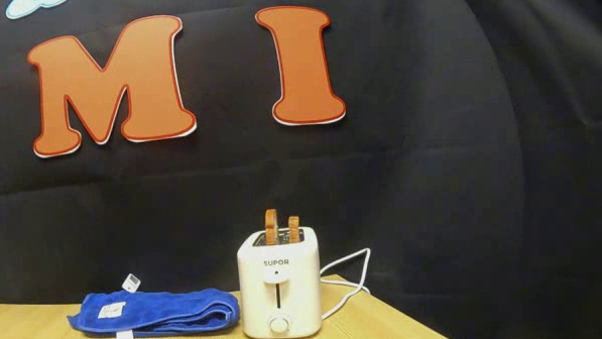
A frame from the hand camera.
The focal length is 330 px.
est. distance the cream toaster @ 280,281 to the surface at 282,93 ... 15 inches
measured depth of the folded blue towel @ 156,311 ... 17 inches
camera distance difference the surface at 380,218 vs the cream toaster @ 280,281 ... 10 inches
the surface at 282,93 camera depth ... 24 inches
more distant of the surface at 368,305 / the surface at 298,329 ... the surface at 368,305
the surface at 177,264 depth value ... 22 inches
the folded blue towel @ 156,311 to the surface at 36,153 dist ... 17 inches
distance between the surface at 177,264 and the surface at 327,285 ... 12 inches
